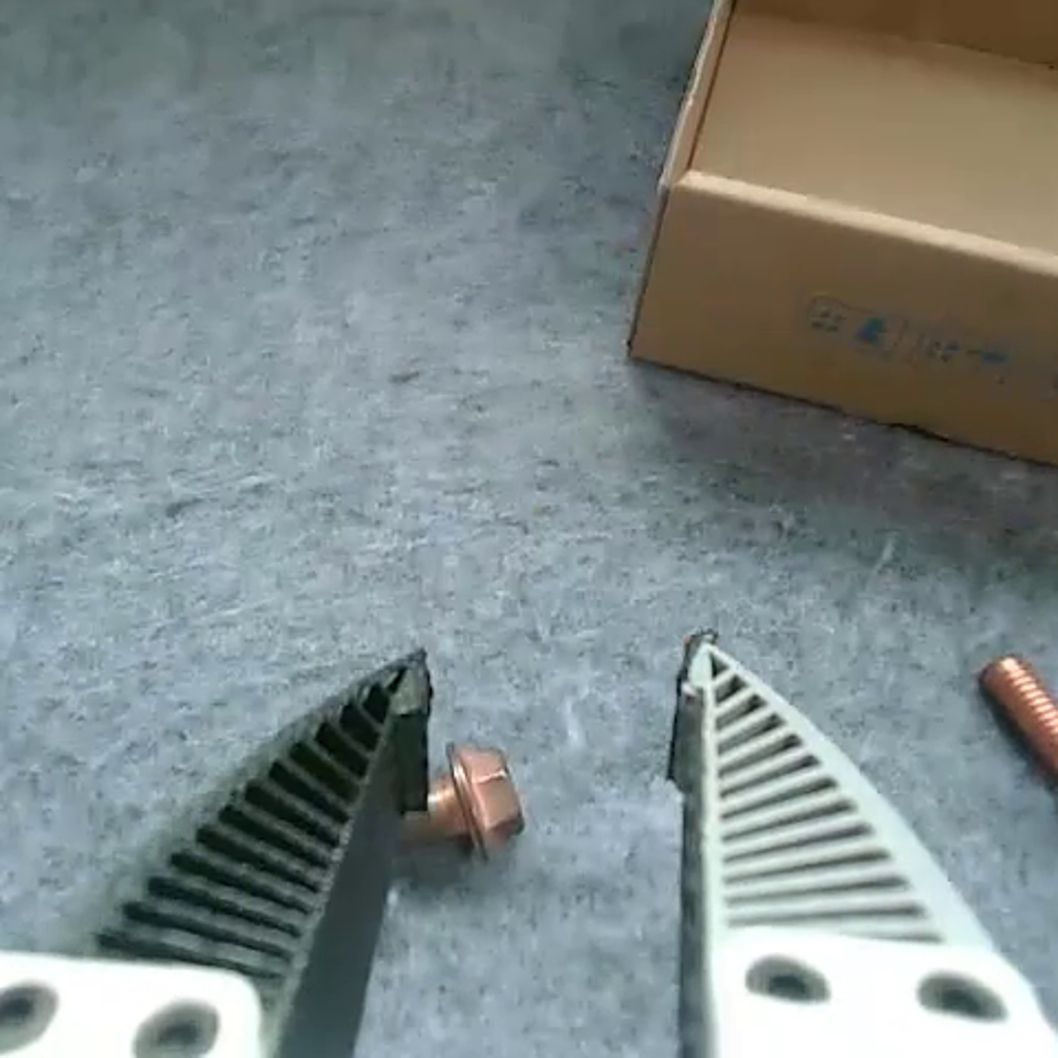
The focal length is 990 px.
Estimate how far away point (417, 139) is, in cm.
27.5
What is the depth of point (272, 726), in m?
0.19
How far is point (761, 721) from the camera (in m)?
0.11
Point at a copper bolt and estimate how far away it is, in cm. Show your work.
Position in the image: (472, 803)
Opposite edges: (462, 842), (474, 748)
Size in the image = √((474 - 462)² + (842 - 748)²) = 95 px
Actual size ≈ 1.5 cm
Depth = focal length × actual size / size in the image = 990 × 1.5 / 95 = 15.6 cm
